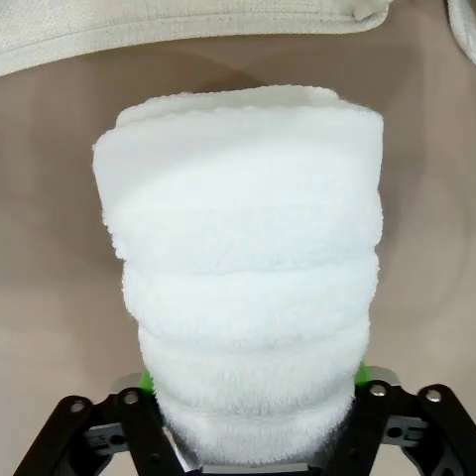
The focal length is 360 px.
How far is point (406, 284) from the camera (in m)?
0.172
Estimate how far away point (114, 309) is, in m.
0.154
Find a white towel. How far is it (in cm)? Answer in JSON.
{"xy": [239, 193], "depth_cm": 7.6}
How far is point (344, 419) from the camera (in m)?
0.096
